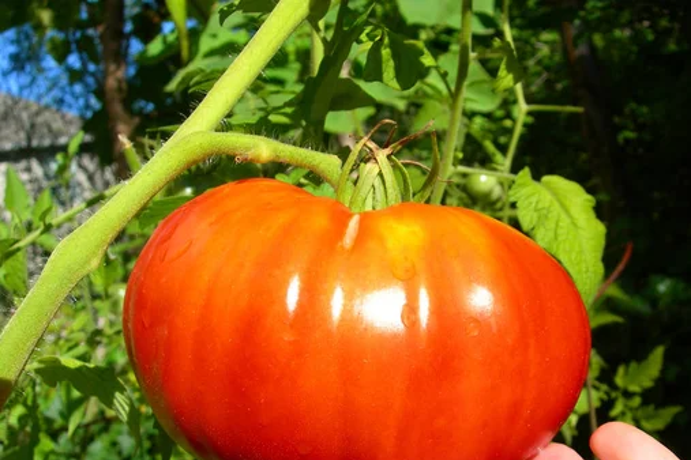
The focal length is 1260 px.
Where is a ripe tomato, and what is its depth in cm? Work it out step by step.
Pixel: (353, 343)
Edge pixels: (124, 315), (586, 368)
Size in pixels = sqrt((586 - 124)^2 + (368 - 315)^2) = 465 px
True size ≈ 10.4 cm
Distance from the camera = focal length * true size / size in pixels = 1260 * 10.4 / 465 = 28.2 cm
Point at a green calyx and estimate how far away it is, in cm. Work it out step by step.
Pixel: (385, 173)
Edge pixels: (338, 192), (436, 150)
Size in pixels = sqrt((436 - 338)^2 + (192 - 150)^2) = 107 px
True size ≈ 2.6 cm
Distance from the camera = focal length * true size / size in pixels = 1260 * 2.6 / 107 = 30.6 cm
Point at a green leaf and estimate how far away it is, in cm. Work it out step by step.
Pixel: (563, 226)
Edge pixels: (525, 169), (600, 283)
Size in pixels = sqrt((600 - 525)^2 + (283 - 169)^2) = 136 px
True size ≈ 3.9 cm
Distance from the camera = focal length * true size / size in pixels = 1260 * 3.9 / 136 = 36.1 cm
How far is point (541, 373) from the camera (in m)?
0.29
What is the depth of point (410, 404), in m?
0.28
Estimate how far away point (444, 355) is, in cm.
27.9
